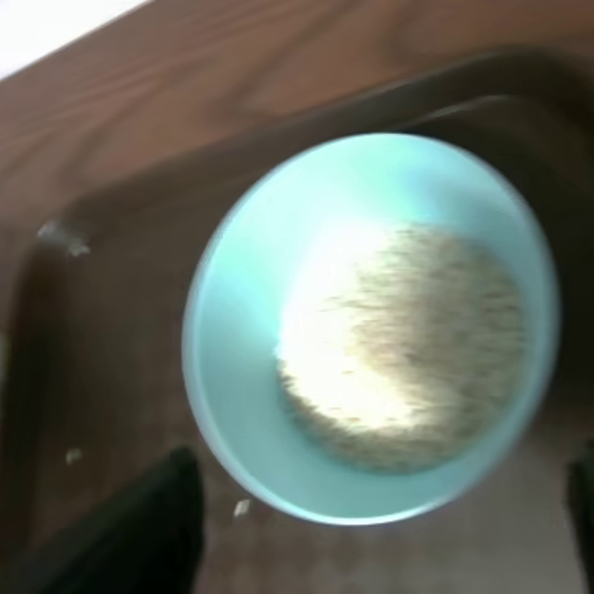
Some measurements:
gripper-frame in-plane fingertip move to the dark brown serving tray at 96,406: 136mm to the left / 85mm down
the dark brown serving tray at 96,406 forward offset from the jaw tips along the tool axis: 139mm
